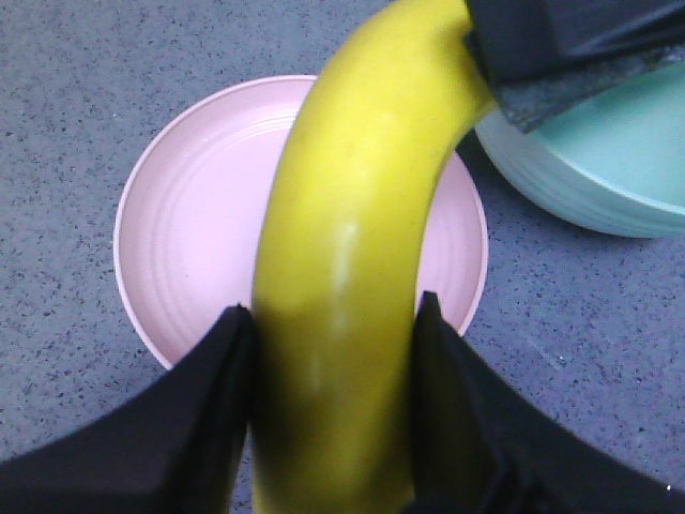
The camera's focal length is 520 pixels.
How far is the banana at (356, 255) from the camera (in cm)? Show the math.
Actual size: about 3.6 cm
Endpoints: (261, 236), (417, 268)
Size in the image = sqrt((417 - 261)^2 + (268 - 236)^2) = 159 px
Depth = focal length * actual size / size in the image = 520 * 3.6 / 159 = 11.8 cm
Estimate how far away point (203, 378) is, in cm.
8.7
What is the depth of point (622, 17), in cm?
10.0
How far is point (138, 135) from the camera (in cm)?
32.6
